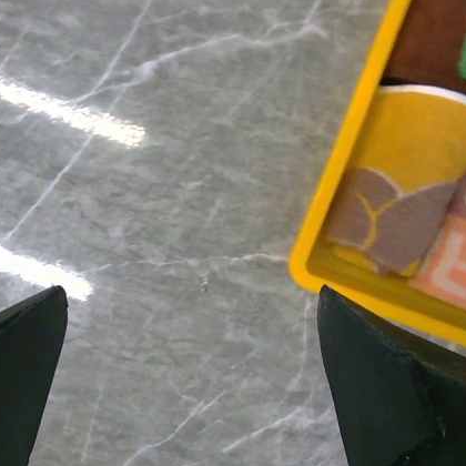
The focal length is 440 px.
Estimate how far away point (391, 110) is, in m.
0.309
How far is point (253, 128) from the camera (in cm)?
36.5
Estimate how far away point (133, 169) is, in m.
0.373
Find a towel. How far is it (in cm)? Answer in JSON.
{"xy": [422, 134], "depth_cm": 29.3}
